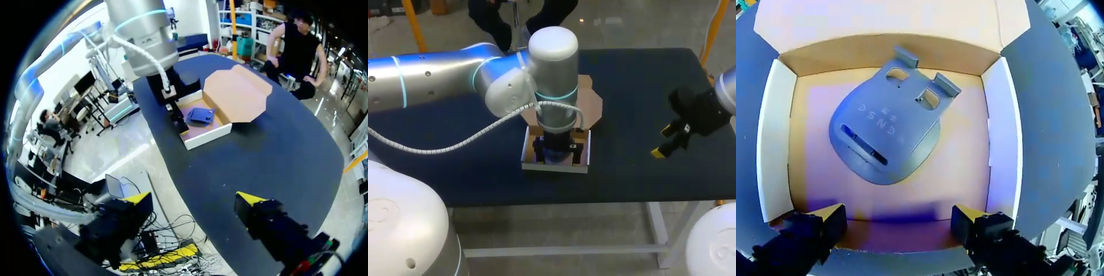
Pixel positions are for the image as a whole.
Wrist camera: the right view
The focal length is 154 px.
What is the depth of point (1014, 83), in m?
0.127
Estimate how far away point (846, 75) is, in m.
0.117
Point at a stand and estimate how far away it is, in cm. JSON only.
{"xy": [887, 123], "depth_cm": 9.4}
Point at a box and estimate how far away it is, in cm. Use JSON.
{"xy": [774, 141], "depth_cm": 10.0}
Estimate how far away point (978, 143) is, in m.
0.122
